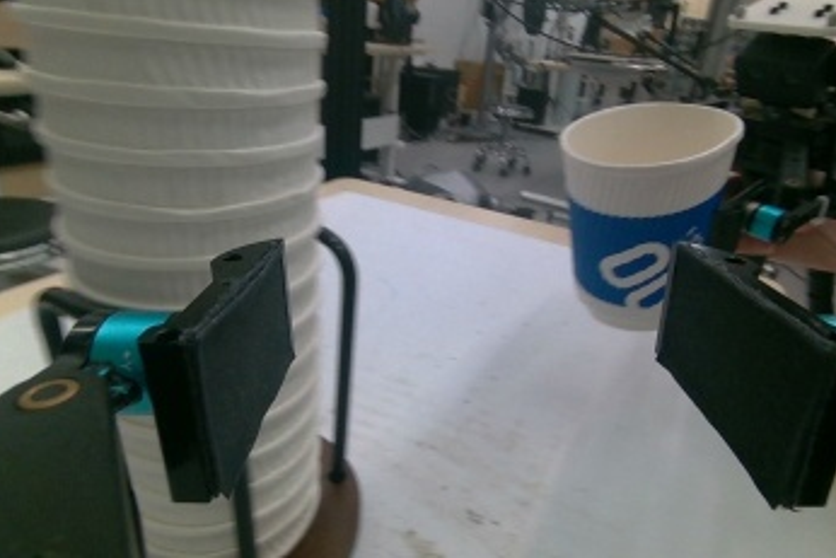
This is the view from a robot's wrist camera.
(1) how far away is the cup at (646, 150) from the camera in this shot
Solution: ~10.0 inches.
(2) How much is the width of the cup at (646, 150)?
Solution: ~2.5 inches.
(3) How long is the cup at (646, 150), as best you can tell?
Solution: ~4.1 inches.
